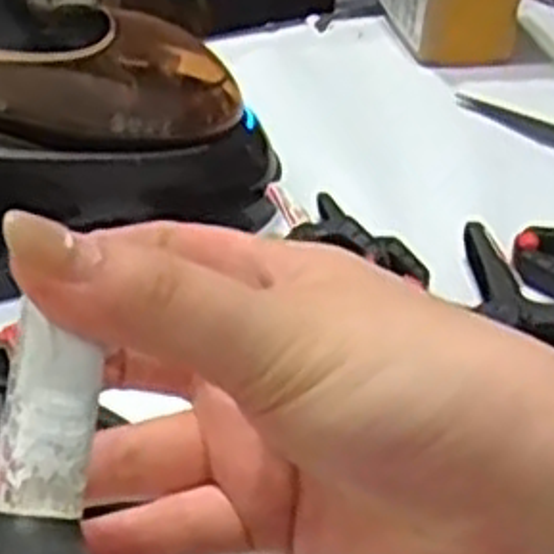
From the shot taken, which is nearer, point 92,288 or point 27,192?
point 92,288

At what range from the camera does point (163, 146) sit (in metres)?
0.637

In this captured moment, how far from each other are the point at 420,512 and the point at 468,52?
28.66 inches

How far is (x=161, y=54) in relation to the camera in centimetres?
70.6

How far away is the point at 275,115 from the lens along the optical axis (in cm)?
84.7

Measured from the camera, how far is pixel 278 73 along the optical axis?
87.1 centimetres

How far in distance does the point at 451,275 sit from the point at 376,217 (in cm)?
8.3

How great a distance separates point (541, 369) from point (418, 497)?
0.041m

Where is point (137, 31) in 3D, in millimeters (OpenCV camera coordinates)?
(-88, -154, 704)

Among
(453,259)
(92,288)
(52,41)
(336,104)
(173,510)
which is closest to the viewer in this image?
(92,288)

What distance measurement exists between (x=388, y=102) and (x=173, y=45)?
0.218m

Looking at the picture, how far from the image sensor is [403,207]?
750mm

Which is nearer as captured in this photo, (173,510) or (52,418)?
(52,418)

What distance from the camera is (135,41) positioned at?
70.8 cm

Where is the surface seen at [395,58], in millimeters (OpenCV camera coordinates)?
(99, -181, 919)

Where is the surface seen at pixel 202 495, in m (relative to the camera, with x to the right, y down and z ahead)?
(-0.019, 0.054, 0.278)

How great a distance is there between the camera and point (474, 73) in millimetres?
903

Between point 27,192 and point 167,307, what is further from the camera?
point 27,192

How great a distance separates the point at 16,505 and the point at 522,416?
0.344 ft

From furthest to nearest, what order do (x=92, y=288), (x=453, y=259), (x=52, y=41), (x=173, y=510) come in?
(x=453, y=259)
(x=52, y=41)
(x=173, y=510)
(x=92, y=288)

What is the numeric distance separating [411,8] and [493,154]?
0.183 metres

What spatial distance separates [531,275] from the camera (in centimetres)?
65.3

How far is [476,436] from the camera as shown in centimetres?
23.0
